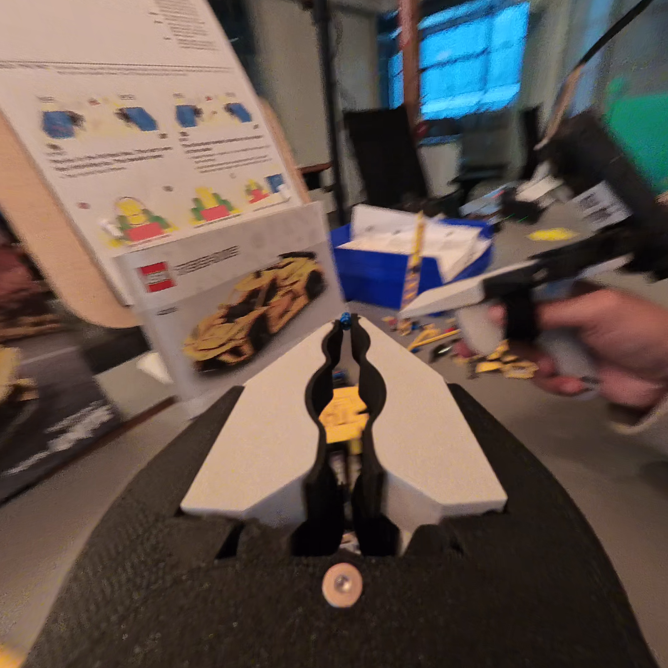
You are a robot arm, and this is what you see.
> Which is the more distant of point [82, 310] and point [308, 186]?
point [308, 186]
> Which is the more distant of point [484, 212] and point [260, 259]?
point [484, 212]
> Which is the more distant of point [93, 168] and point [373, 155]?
point [373, 155]
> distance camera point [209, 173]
0.434 meters
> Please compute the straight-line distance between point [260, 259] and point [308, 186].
1.961 meters
